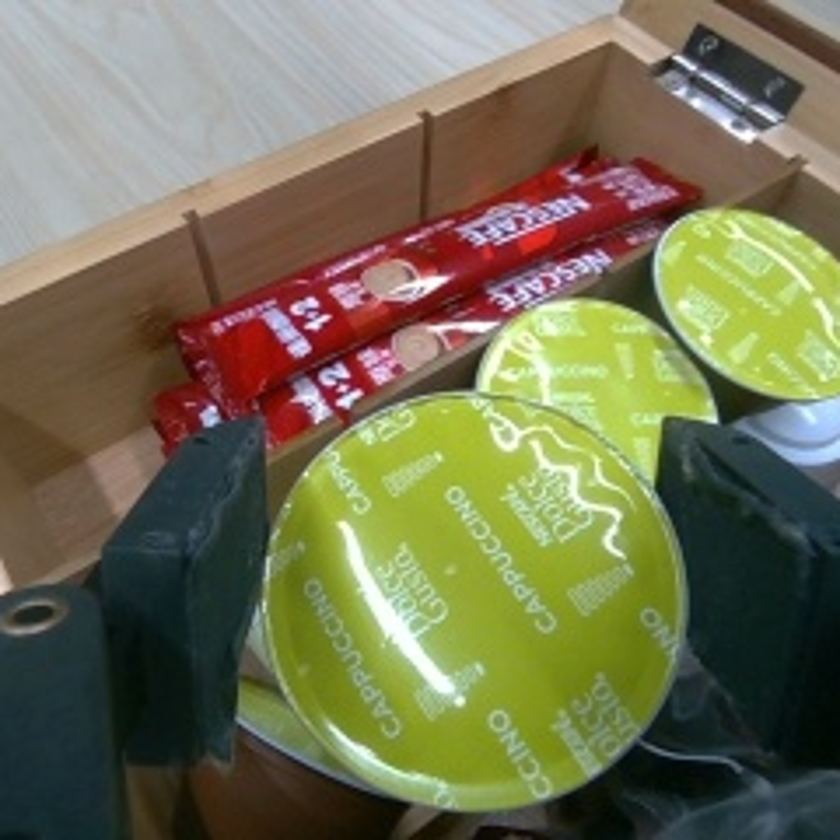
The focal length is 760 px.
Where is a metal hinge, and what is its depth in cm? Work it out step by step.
Location: (719, 78)
Edge pixels: (710, 115), (750, 53)
Span in the image = sqrt((750 - 710)^2 + (115 - 53)^2) = 74 px
Physical span ≈ 2.0 cm
Distance from the camera = focal length * physical span / span in the image = 760 * 2.0 / 74 = 20.5 cm
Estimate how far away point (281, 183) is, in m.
0.19
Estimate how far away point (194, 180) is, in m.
0.30
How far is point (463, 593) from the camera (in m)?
0.08
